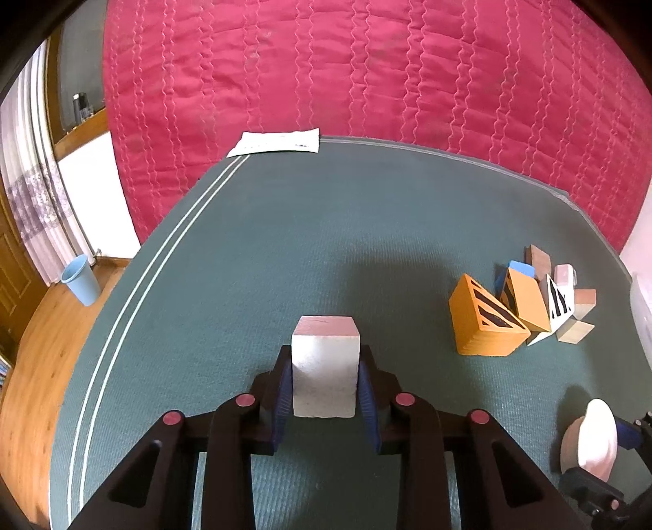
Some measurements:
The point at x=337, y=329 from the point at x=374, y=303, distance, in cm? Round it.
Approximately 6cm.

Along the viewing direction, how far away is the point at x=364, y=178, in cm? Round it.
Approximately 29cm.

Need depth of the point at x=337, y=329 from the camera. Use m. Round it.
Approximately 0.12m.

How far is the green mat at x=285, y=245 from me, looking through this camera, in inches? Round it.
Approximately 8in.

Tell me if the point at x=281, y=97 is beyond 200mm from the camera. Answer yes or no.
Yes.

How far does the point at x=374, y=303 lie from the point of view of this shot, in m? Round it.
Approximately 0.16m.

